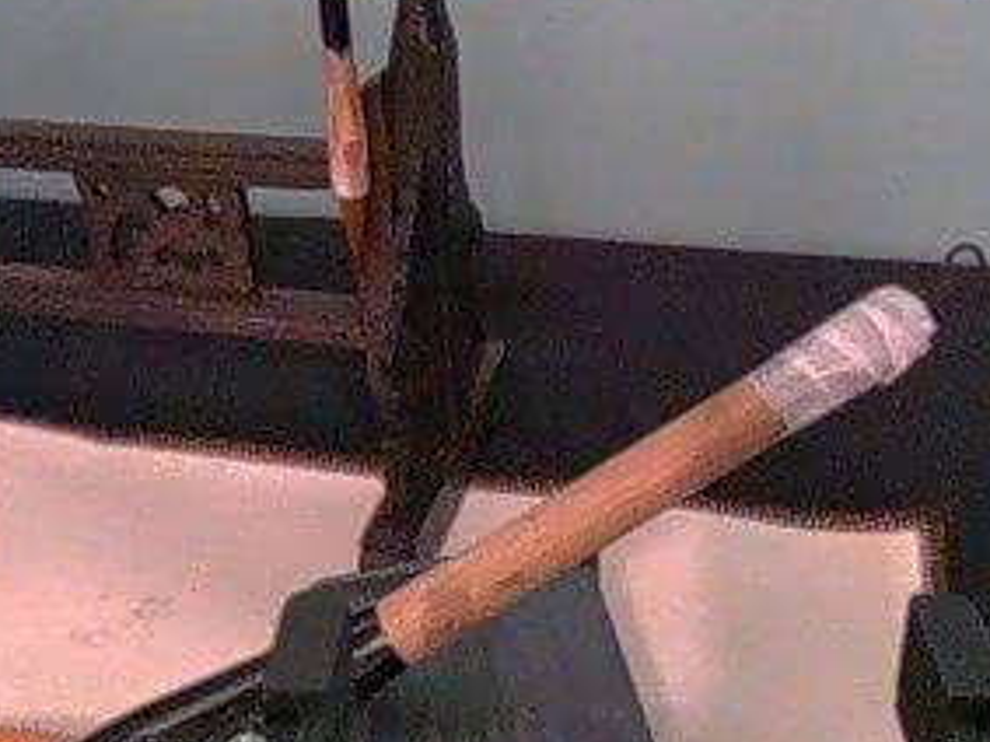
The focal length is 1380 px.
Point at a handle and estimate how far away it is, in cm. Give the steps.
Pixel: (872, 341)
Endpoints: (392, 642), (926, 308)
Size in pixels = √((926 − 392)² + (642 − 308)²) = 630 px
True size ≈ 11.2 cm
Distance = focal length × true size ÷ size in pixels = 1380 × 11.2 ÷ 630 = 24.5 cm
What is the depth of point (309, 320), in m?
0.37
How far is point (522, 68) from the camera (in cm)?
50.8
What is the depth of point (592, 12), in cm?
49.2
